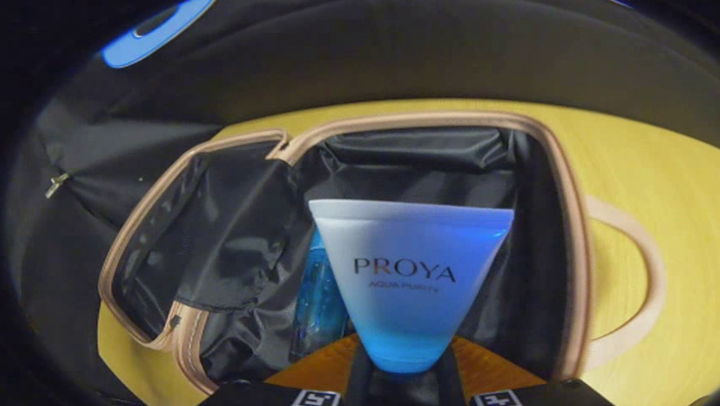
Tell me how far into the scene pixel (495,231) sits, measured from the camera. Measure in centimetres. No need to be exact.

6 centimeters

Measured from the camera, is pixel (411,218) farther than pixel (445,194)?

no

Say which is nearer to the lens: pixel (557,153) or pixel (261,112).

pixel (557,153)

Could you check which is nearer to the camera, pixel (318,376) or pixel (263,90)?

pixel (318,376)

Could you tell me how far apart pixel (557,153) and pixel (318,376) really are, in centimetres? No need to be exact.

20 centimeters

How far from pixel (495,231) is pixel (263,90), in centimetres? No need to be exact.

51 centimeters

